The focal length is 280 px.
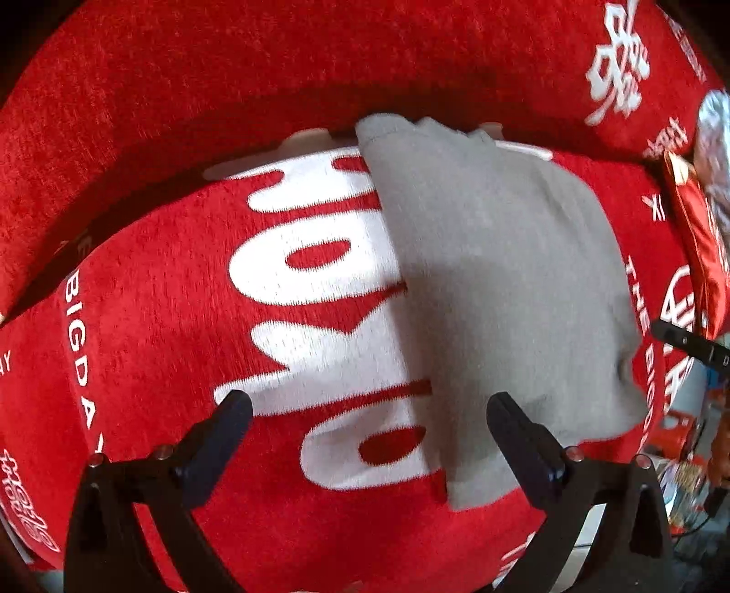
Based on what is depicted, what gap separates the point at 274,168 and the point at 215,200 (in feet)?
0.209

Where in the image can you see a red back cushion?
(274, 68)

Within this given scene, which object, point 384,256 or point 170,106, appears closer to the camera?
point 170,106

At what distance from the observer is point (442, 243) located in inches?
7.59

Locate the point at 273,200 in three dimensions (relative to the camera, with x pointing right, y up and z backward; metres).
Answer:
(-0.080, 0.095, -0.227)

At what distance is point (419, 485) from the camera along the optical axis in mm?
214

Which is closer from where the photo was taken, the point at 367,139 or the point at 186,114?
the point at 186,114

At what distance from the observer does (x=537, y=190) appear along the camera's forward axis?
233 mm

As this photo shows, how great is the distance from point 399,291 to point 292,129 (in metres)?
0.175

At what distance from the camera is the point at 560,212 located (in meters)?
0.233

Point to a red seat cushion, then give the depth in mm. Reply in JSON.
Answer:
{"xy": [174, 347], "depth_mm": 205}

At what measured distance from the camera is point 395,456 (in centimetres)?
21.6

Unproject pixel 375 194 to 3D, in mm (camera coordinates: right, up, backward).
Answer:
(10, 103, -240)

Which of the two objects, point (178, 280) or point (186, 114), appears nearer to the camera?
point (186, 114)

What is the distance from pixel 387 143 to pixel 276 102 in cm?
9.9

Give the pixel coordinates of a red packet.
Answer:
(698, 231)

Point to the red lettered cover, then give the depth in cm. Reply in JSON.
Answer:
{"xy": [150, 319], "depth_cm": 20.7}

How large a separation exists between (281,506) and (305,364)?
0.135 metres

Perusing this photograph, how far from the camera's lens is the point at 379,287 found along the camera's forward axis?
0.757ft

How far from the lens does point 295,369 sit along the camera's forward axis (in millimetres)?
212

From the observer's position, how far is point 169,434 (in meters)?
0.195
